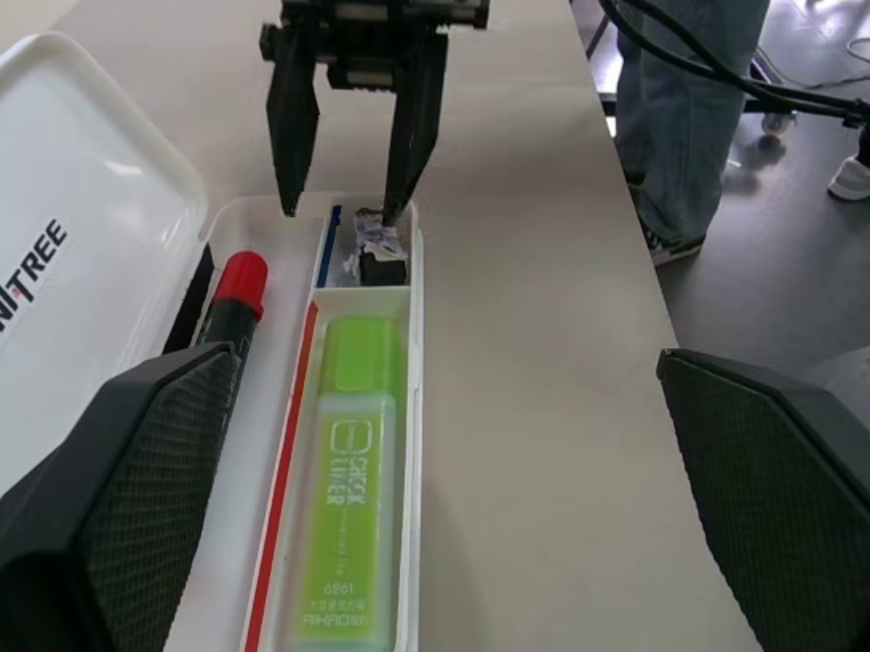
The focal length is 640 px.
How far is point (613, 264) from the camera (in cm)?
25.4
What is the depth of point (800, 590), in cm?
6.8
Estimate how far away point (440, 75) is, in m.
0.233
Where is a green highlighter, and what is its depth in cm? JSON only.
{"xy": [339, 632], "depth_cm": 15.4}
